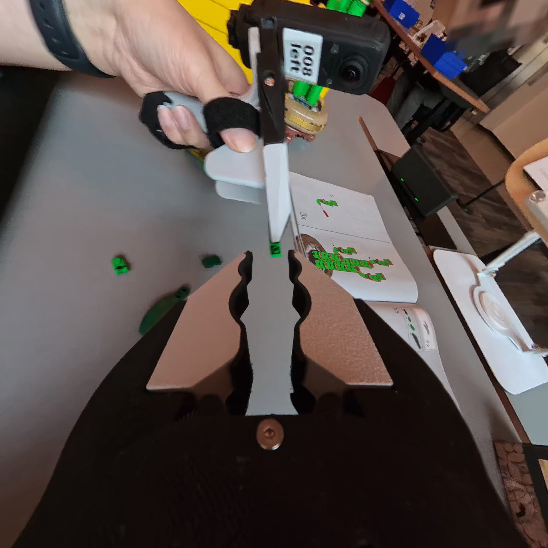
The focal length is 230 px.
Prompt: Is it the spot at pixel column 523, row 348 or the spot at pixel column 413, row 120 that's closer to the camera?
Response: spot at pixel column 523, row 348

Prompt: The spot at pixel column 441, row 153 is how far from the camera, in cm?
Response: 331.6

Prompt: Out of the spot at pixel column 150, row 157 and the spot at pixel column 452, row 116, which is closer in?
Response: spot at pixel column 150, row 157

Prompt: Could you estimate how far the spot at pixel column 56, row 519 is from the camera, in cm?
Response: 4.2

Prompt: How much distance separates the camera from the spot at pixel column 472, row 349, in cm?
Response: 31.9

Prompt: How much distance lies between the spot at pixel column 56, row 519 and the spot at pixel column 452, row 116, point to point, in cm?
Response: 317.1

Prompt: distance the spot at pixel column 441, row 153 and the spot at pixel column 523, row 348
Use cm.
Response: 403.7

